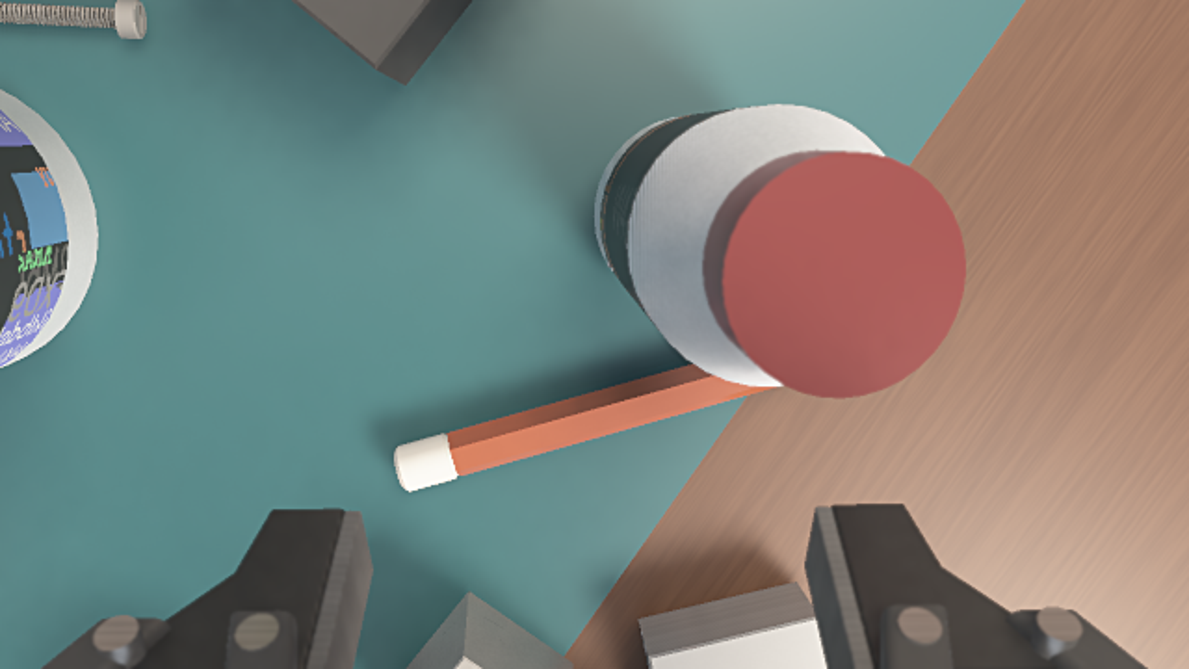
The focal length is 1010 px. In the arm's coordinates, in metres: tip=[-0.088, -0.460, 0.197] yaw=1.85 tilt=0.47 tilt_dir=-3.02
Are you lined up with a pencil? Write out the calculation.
Pencil: pixel (561, 424)
Spot straight below the gripper: (553, 366)
Gap right in the picture ~ 0.001 m
Gap up in the picture ~ -0.011 m
Picture right, in the arm's axes = (cos(yaw), sin(yaw)) = (cos(1.85), sin(1.85)) = (-0.276, 0.961)
Picture up, in the arm's axes = (-sin(yaw), cos(yaw)) = (-0.961, -0.276)
Move = gap right * picture right + gap up * picture up = 0.001 * (-0.276, 0.961) + (-0.011) * (-0.961, -0.276) = (0.010, 0.004) m
Goal = tip + move = (-0.088, -0.460) + (0.010, 0.004) = (-0.078, -0.456) m
Length of the move = sqrt(0.010**2 + 0.004**2) = 0.011 m
Lined up (within 0.02 m)? 0.011 < 0.02, so yes
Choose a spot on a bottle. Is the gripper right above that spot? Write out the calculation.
Bottle: pixel (783, 249)
Spot straight below the gripper: (553, 366)
Gap right in the picture ~ 0.023 m
Gap up in the picture ~ 0.037 m
Picture right, in the arm's axes = (cos(yaw), sin(yaw)) = (cos(1.85), sin(1.85)) = (-0.276, 0.961)
Picture up, in the arm's axes = (-sin(yaw), cos(yaw)) = (-0.961, -0.276)
Move = gap right * picture right + gap up * picture up = 0.023 * (-0.276, 0.961) + 0.037 * (-0.961, -0.276) = (-0.042, 0.012) m
Goal = tip + move = (-0.088, -0.460) + (-0.042, 0.012) = (-0.130, -0.448) m
Length of the move = sqrt((-0.042)**2 + 0.012**2) = 0.044 m
Lined up (within 0.02 m)? 0.044 >= 0.02, so no
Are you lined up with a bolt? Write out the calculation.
Bolt: pixel (117, 17)
Spot straight below the gripper: (553, 366)
Gap right in the picture ~ -0.085 m
Gap up in the picture ~ 0.074 m
Picture right, in the arm's axes = (cos(yaw), sin(yaw)) = (cos(1.85), sin(1.85)) = (-0.276, 0.961)
Picture up, in the arm's axes = (-sin(yaw), cos(yaw)) = (-0.961, -0.276)
Move = gap right * picture right + gap up * picture up = -0.085 * (-0.276, 0.961) + 0.074 * (-0.961, -0.276) = (-0.048, -0.102) m
Goal = tip + move = (-0.088, -0.460) + (-0.048, -0.102) = (-0.136, -0.562) m
Length of the move = sqrt((-0.048)**2 + (-0.102)**2) = 0.113 m
Lined up (within 0.02 m)? 0.113 >= 0.02, so no
